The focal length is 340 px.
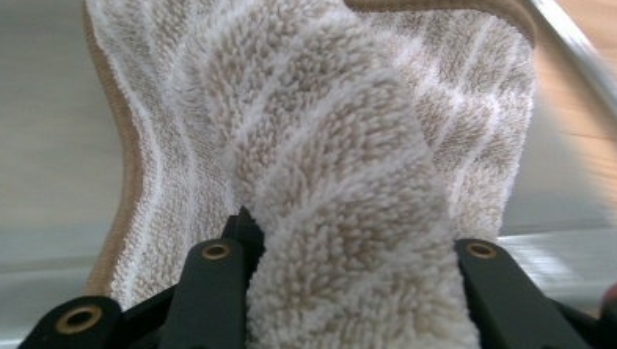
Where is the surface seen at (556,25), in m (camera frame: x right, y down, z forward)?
(0.139, -0.083, 0.195)

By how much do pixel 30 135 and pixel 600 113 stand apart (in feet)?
0.819

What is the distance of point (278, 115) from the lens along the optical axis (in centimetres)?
7.3

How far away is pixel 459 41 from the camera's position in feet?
0.498

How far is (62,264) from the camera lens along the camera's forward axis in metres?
0.109

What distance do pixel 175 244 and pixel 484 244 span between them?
0.263ft

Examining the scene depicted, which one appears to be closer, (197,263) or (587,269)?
(197,263)

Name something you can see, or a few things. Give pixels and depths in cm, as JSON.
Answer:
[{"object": "towel", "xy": [338, 148], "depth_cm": 6.7}]

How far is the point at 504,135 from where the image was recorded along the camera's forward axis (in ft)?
0.418

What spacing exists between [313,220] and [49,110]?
0.147 metres

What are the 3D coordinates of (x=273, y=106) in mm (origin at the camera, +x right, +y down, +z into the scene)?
(-7, -15, 73)

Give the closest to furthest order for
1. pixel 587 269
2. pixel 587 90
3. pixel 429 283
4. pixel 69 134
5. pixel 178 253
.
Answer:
pixel 429 283
pixel 178 253
pixel 587 269
pixel 69 134
pixel 587 90

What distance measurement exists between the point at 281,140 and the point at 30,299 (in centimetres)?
9.9

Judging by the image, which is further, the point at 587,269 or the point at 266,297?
the point at 587,269

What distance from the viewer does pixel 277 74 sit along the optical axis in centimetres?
7.3

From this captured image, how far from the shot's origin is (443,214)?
67mm

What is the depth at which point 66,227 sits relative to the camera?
11.7 cm

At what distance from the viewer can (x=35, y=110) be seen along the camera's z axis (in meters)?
0.147
